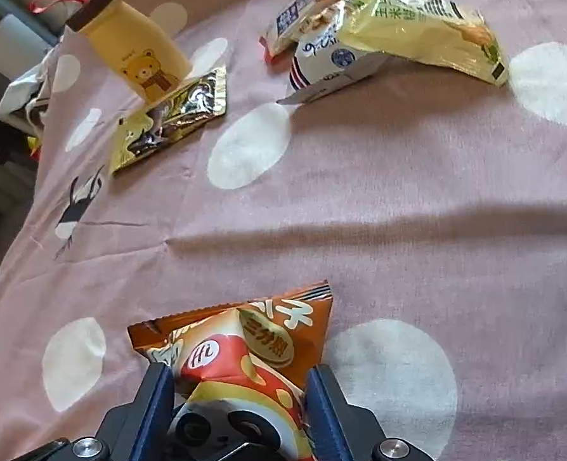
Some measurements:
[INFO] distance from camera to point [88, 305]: 254 mm
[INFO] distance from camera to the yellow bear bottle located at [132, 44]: 338 mm
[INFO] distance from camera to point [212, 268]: 212 mm
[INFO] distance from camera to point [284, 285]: 182 mm
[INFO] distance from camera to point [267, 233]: 203 mm
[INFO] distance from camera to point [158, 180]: 295 mm
